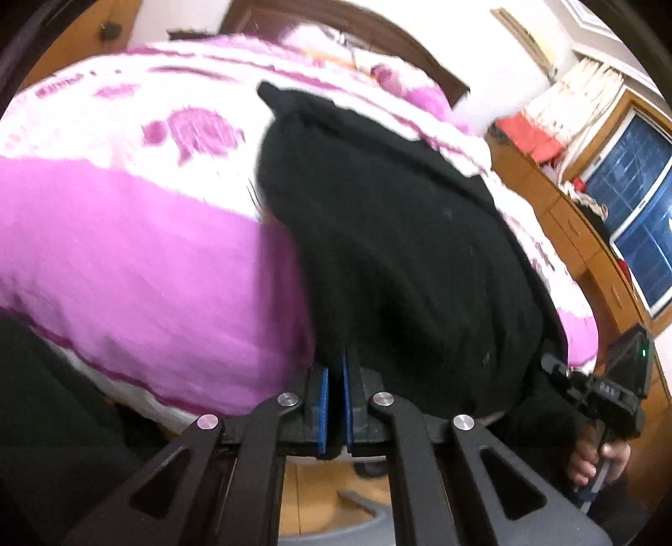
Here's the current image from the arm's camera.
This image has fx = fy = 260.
What's the camera depth reading for the bedspread located at 125,251 (meters)?
Answer: 0.103
The surface at 390,213 and the surface at 321,86: which of them is farther from the lens?
Answer: surface at 321,86
Depth to the surface at 379,397, please. In meters, please.
Answer: 0.075
